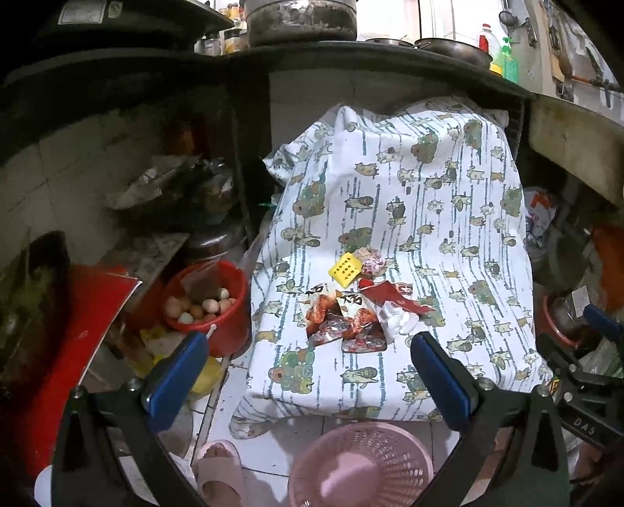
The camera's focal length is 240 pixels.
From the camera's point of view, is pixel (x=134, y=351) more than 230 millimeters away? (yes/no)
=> Yes.
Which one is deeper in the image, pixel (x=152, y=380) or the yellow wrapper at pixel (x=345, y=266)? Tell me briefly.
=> The yellow wrapper at pixel (x=345, y=266), I'd say.
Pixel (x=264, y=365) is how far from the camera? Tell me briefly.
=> 326 millimeters or so.
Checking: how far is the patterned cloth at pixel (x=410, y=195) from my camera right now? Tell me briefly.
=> Roughly 440 millimeters.
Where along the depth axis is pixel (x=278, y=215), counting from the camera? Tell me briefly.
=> I'd say 460 millimeters.
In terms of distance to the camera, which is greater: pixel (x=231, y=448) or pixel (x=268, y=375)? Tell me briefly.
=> Pixel (x=231, y=448) is more distant.
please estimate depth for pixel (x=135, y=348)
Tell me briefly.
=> About 392 millimeters from the camera.
